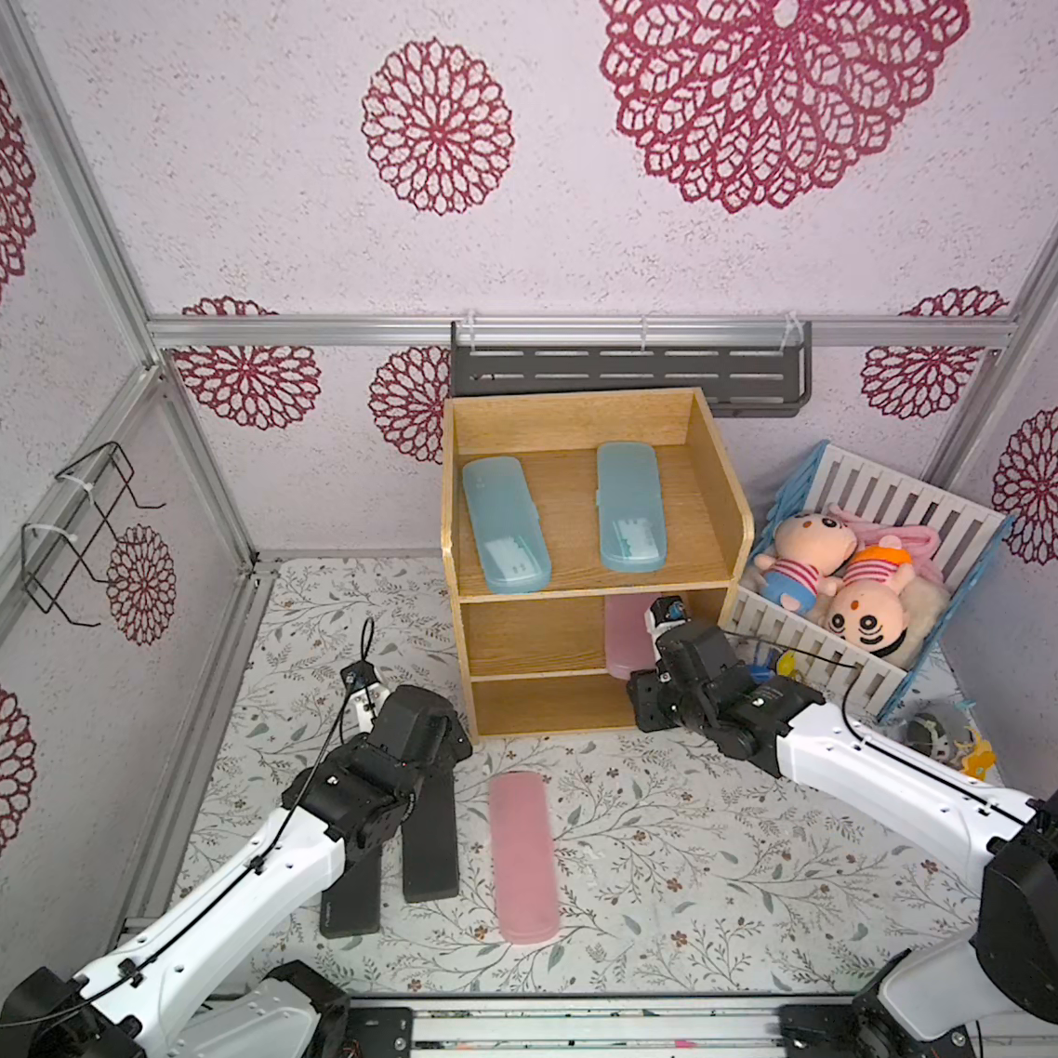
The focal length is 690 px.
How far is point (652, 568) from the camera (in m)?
0.777
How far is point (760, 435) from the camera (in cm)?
111.5
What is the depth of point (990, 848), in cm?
45.1
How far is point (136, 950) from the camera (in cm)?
44.0
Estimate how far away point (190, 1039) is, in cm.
51.7
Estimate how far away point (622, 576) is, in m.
0.770
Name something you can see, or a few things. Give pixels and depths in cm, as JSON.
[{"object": "white and blue crib basket", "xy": [860, 570], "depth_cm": 103.6}, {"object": "aluminium base rail", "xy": [560, 1057], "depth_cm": 75.2}, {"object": "wooden three-tier shelf", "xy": [556, 509], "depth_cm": 84.0}, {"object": "pink plush pig doll", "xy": [810, 548], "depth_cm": 105.0}, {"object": "orange plush doll black hair", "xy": [878, 604], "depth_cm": 98.5}]
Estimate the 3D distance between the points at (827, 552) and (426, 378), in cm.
65.6
